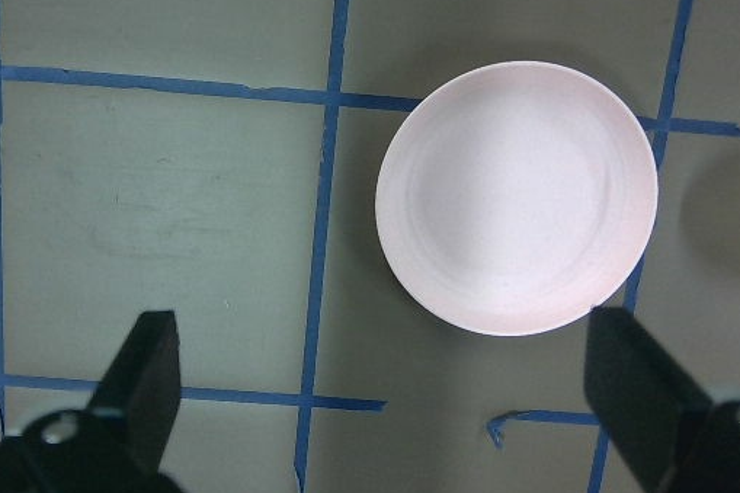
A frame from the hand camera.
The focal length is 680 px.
Should the jaws be shifted right to match up with the plate @ column 518, row 189?
a: No
b: Yes
b

What's the depth to the plate @ column 518, row 189?
a: 49.1 cm
b: 77.5 cm
a

